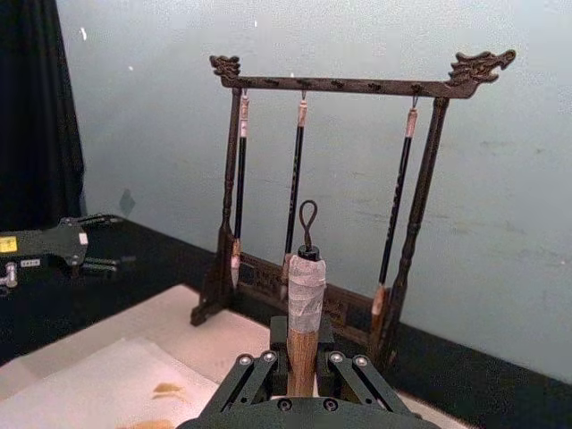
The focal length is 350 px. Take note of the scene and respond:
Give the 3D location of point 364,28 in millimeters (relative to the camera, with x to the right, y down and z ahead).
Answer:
(115, -267, 500)

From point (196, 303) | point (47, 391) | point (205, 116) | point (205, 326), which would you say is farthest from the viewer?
point (205, 116)

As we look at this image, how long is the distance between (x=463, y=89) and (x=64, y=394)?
49.5 cm

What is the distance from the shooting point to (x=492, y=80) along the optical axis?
0.300 m

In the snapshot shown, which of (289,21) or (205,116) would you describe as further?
(205,116)

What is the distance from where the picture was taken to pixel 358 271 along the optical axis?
0.583 meters

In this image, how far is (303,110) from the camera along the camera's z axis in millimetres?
392

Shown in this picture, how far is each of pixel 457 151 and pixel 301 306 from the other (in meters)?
0.420

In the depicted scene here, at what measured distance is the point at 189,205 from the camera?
778mm

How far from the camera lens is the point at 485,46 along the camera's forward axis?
426 mm

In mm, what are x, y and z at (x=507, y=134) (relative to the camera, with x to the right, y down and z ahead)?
(276, -100, 432)

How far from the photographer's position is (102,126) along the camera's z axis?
899mm

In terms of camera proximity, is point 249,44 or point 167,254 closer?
point 249,44

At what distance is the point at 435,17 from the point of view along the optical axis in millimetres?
449

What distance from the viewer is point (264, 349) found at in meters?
0.465

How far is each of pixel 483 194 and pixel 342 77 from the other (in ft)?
0.858

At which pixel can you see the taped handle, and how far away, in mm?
(304, 308), 133 mm

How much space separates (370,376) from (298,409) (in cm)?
3.8
